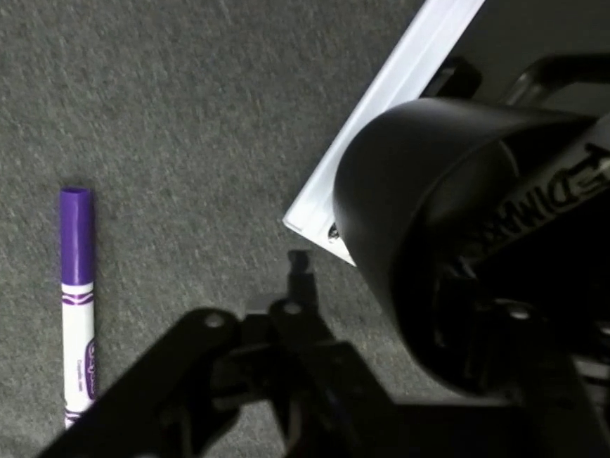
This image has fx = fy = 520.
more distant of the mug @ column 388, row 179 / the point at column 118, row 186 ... the point at column 118, row 186
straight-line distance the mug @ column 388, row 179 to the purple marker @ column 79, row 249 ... 0.157m
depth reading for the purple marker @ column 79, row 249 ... 0.241m
